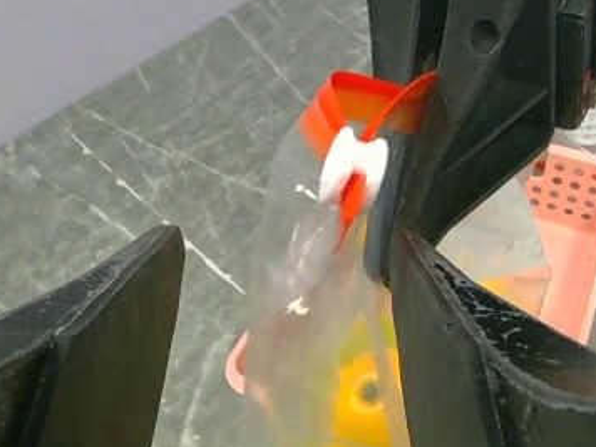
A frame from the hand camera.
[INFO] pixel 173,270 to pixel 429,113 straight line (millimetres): 88
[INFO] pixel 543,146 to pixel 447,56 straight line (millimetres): 59
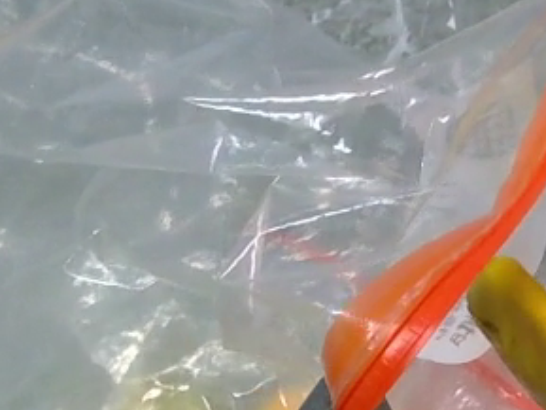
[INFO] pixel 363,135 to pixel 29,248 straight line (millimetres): 193
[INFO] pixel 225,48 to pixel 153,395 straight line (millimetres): 212
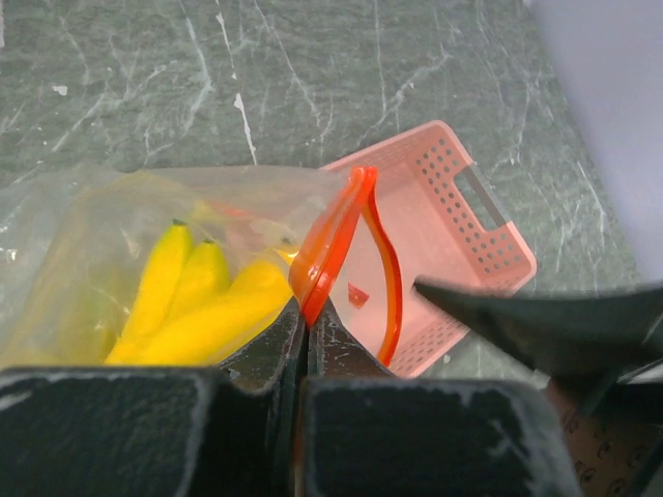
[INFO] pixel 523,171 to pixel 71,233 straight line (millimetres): 603
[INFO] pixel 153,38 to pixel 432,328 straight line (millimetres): 454
